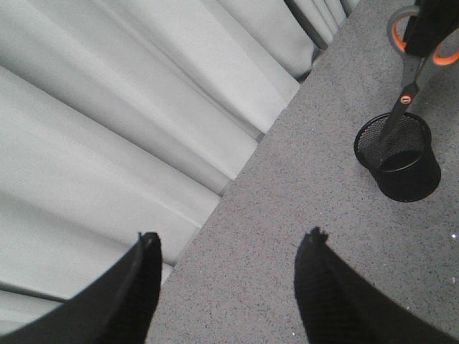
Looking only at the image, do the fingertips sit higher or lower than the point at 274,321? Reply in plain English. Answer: The fingertips are higher in the image.
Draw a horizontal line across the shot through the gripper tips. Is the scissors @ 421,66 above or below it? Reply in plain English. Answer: In the shot, the scissors @ 421,66 is above the gripper tips.
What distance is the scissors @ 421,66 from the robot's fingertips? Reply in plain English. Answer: Around 33.7 centimeters, I'd say.
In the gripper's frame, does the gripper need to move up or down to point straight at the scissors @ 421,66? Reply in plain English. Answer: Shift up.
